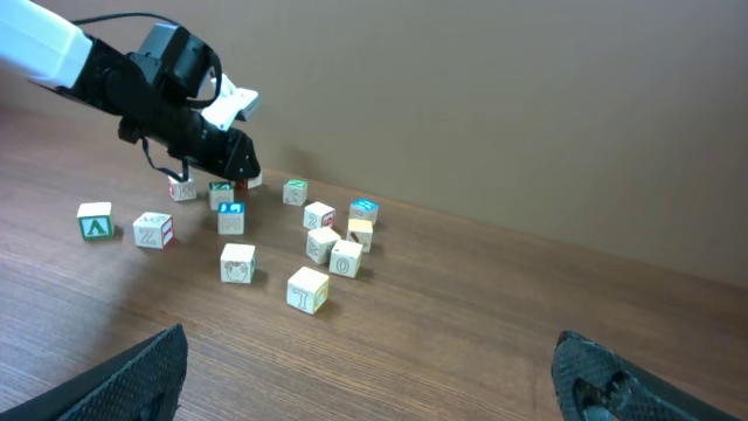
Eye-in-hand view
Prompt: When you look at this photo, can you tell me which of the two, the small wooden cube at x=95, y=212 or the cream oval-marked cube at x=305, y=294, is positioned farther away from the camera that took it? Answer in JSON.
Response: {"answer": "small wooden cube"}

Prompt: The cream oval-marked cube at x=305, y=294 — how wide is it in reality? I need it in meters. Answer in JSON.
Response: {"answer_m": 0.041}

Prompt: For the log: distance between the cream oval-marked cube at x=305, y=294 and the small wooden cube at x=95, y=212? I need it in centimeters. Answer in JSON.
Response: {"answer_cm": 26.5}

